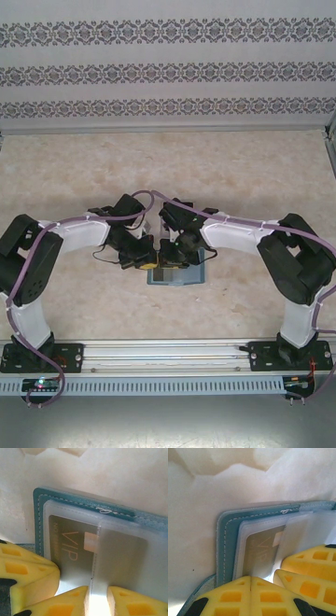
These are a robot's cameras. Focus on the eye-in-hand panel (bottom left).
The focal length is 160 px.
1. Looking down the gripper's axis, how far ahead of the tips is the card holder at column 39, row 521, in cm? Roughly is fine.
2cm
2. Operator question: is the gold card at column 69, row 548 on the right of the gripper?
no
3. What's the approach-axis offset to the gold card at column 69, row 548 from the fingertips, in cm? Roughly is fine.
1cm
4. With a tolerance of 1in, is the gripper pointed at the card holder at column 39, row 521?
no
